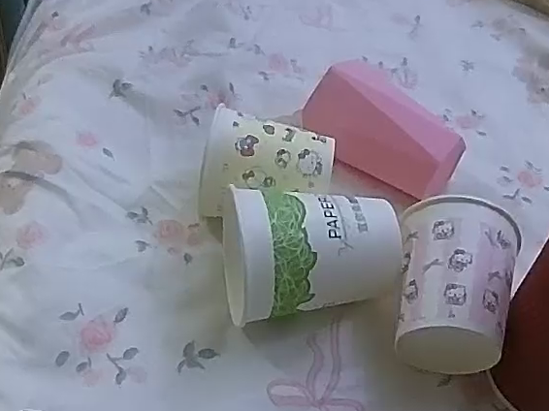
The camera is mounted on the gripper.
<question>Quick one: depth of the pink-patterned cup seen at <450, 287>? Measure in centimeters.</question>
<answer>Close to 27.3 centimeters.</answer>
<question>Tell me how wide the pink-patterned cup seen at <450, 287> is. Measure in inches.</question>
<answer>roughly 2.1 inches</answer>
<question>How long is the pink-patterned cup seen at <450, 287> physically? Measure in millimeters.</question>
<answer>around 90 millimeters</answer>
